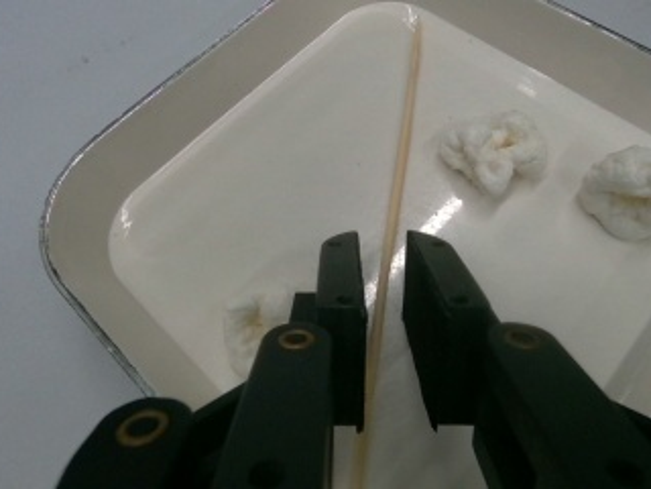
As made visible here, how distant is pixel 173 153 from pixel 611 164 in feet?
0.40

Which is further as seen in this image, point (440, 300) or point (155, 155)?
point (155, 155)

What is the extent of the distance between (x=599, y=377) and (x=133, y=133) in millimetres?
138

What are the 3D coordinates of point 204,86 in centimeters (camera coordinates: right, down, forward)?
(-3.7, -4.8, 13.4)

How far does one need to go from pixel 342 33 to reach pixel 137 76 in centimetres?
7.4

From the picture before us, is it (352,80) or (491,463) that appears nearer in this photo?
(491,463)

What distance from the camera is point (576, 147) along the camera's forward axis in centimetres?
12.7

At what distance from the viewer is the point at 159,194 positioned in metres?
0.13

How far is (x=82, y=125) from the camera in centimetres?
15.0

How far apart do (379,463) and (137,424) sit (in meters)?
0.06

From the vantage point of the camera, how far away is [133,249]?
5.01 inches

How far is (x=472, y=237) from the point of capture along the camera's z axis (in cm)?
11.9

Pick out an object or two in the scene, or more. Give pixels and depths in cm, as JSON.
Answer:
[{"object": "white tray", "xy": [76, 204], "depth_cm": 12.0}, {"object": "thin wooden skewer", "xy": [401, 161], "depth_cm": 13.1}]

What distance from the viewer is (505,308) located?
0.11 m

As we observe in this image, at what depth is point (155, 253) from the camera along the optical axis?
12.6 cm

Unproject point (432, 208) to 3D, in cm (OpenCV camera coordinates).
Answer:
(3.0, -1.0, 12.4)

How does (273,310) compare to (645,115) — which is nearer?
(273,310)

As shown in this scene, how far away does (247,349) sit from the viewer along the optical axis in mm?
100
